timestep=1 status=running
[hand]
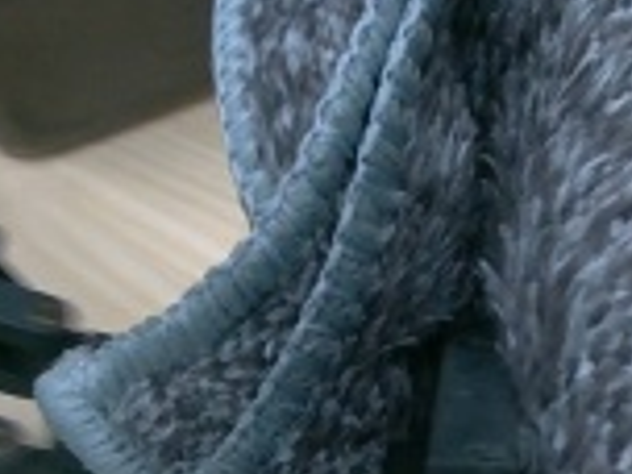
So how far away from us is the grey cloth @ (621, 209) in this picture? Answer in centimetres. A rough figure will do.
about 8cm
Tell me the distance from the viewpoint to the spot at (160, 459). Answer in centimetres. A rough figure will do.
about 10cm
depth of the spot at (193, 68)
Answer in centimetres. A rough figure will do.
about 37cm
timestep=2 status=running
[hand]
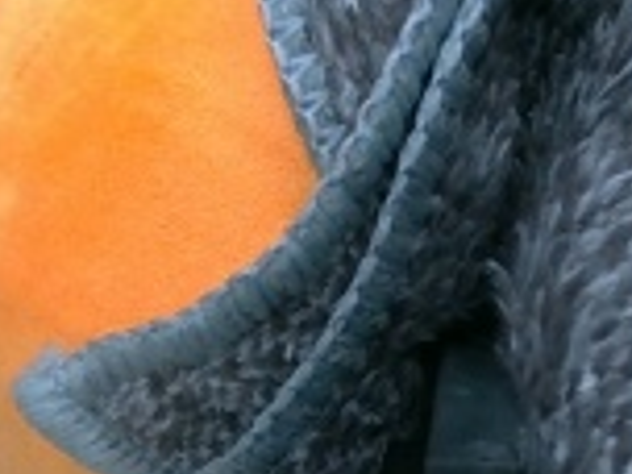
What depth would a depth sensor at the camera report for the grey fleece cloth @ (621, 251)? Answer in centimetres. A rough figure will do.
about 8cm
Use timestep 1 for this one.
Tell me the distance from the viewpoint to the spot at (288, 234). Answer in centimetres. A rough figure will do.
about 10cm
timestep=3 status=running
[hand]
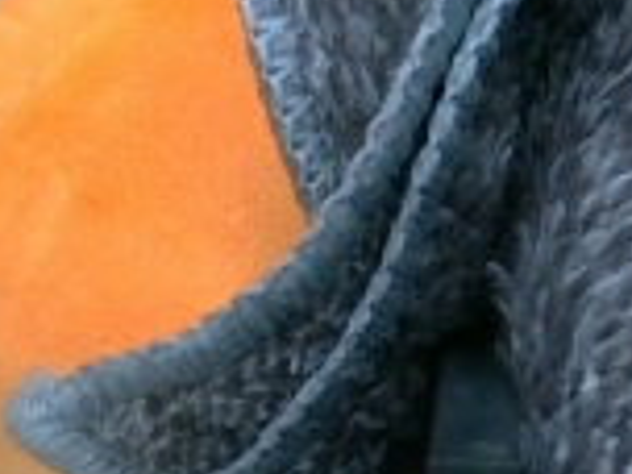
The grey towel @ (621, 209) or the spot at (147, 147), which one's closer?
the grey towel @ (621, 209)
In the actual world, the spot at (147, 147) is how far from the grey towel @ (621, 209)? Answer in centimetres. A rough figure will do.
about 6cm
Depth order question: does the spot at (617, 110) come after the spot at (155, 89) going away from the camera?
no
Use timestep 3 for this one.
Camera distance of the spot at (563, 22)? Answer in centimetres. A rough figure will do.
about 9cm
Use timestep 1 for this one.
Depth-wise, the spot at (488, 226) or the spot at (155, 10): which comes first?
the spot at (488, 226)
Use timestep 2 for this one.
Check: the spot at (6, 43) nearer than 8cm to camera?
no
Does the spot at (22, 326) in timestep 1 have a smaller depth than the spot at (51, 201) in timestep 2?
no
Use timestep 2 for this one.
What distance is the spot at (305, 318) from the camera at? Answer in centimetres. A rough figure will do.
about 9cm
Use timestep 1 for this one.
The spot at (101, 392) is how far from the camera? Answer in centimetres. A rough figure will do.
about 10cm
